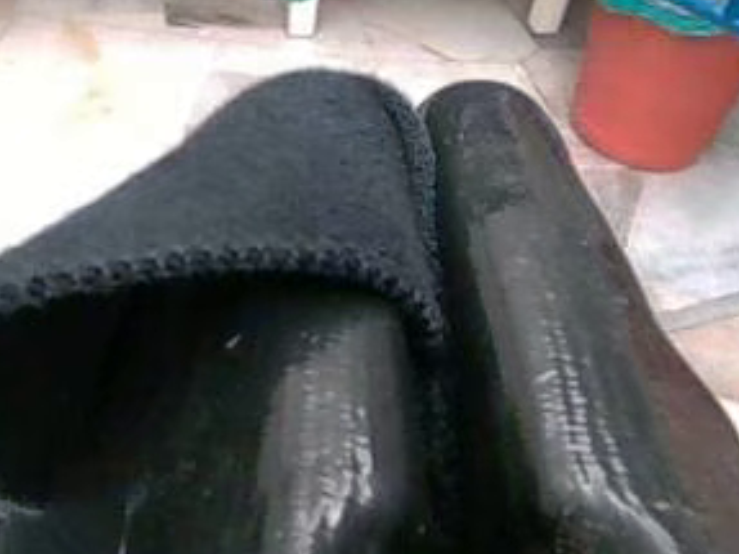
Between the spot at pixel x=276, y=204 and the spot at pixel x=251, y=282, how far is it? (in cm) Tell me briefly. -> Just about 0.5 cm.
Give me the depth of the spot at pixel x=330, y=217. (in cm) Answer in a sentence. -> It's roughly 6.6 cm from the lens.
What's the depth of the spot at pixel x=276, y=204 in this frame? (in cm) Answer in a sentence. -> I'd estimate 6.6 cm.
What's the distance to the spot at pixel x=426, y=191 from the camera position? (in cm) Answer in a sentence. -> It's about 8.2 cm away.
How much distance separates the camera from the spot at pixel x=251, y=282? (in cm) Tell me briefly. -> Roughly 6.4 cm.
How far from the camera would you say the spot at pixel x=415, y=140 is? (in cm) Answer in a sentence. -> Its depth is about 8.6 cm.
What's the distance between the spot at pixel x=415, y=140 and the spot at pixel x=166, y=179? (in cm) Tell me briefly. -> About 2.4 cm.
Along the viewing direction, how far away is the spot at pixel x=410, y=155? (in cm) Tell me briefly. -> Depth: 8.4 cm.
